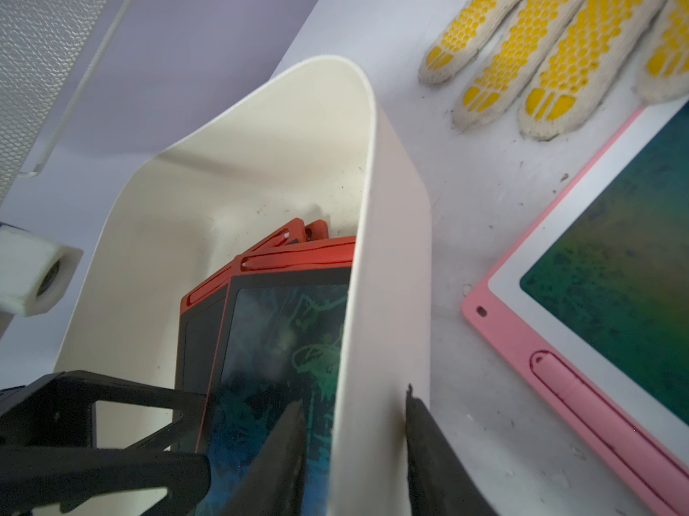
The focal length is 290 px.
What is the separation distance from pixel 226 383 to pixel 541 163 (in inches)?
7.99

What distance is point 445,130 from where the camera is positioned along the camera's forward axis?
167 millimetres

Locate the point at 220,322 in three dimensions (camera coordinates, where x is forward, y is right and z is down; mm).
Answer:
(208, -88, 42)

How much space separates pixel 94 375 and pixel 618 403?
25.2 cm

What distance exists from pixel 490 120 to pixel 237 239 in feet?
0.69

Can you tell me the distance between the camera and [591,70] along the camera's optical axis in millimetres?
123

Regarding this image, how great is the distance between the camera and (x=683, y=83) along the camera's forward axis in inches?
4.13

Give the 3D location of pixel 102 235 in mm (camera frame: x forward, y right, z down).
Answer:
(218, -179, -16)

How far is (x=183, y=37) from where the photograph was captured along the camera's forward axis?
29.6cm

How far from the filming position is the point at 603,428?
0.10 m

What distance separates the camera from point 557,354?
0.11 meters

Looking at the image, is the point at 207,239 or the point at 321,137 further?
the point at 207,239

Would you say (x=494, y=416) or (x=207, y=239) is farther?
(x=207, y=239)

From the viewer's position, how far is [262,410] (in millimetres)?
155

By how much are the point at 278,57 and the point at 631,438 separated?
1.348 ft

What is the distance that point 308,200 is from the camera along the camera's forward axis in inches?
8.25

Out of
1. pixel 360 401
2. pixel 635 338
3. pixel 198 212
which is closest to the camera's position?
pixel 360 401

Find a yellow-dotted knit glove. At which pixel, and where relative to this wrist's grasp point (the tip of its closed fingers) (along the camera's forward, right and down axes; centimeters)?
[569,58], offset (3.3, 10.0, -13.5)
